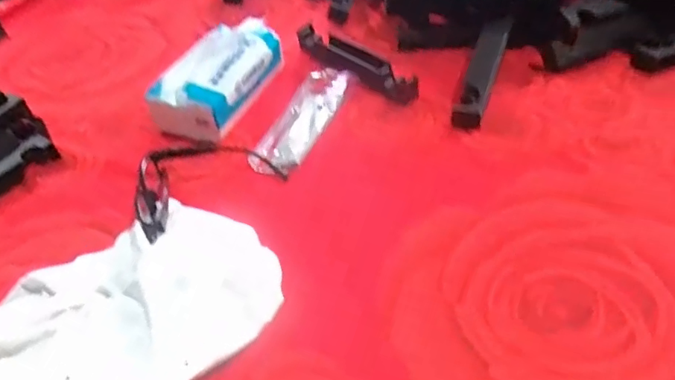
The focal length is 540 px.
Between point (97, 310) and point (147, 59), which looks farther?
point (147, 59)

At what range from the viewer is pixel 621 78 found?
1.893 feet

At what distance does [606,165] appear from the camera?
49.6cm

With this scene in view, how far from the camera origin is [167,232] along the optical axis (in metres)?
0.439

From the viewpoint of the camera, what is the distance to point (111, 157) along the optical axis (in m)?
0.587

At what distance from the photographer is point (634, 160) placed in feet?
1.631

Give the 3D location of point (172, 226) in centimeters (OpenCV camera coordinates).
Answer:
(-13.7, 3.1, 44.7)

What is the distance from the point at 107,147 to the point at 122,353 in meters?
0.289

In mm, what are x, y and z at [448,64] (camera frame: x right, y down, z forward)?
(131, -148, 635)

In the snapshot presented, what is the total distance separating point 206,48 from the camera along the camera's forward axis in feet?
1.916

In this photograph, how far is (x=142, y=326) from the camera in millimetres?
391

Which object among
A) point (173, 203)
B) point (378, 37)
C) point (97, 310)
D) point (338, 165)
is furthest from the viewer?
point (378, 37)

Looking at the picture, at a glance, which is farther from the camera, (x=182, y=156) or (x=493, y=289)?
(x=182, y=156)

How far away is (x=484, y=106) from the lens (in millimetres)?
562

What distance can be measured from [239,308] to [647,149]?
39.9 cm

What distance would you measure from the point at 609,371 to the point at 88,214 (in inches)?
18.90

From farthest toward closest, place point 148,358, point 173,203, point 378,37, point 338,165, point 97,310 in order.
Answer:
point 378,37, point 338,165, point 173,203, point 97,310, point 148,358

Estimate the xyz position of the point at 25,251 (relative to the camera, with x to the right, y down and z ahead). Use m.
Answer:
(-0.296, 0.058, 0.511)

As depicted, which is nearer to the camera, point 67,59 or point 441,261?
point 441,261

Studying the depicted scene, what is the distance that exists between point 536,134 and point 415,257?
7.91 inches

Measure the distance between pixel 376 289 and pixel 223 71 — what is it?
29.8cm

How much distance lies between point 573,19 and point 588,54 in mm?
45

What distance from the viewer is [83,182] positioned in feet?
1.850
